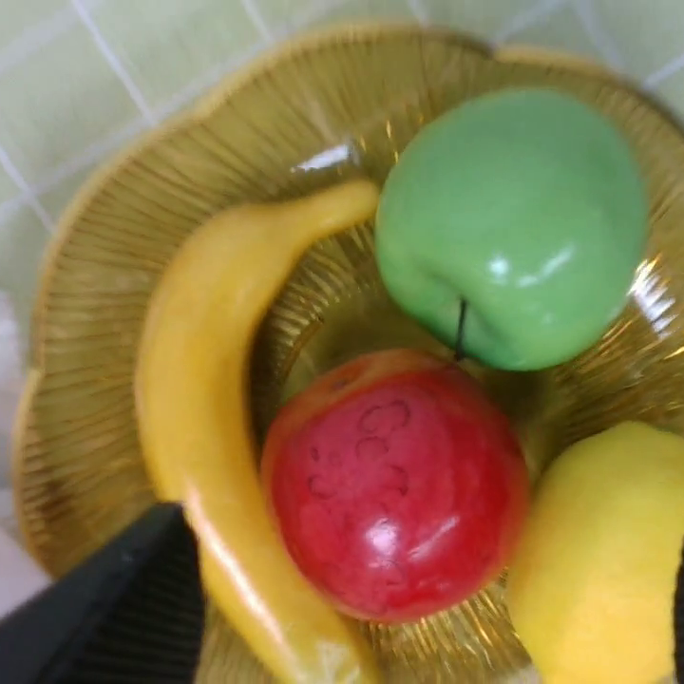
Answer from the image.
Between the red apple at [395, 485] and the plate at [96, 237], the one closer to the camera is the red apple.
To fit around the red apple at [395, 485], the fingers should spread 7 cm.
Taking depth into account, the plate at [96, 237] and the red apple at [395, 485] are 12 cm apart.
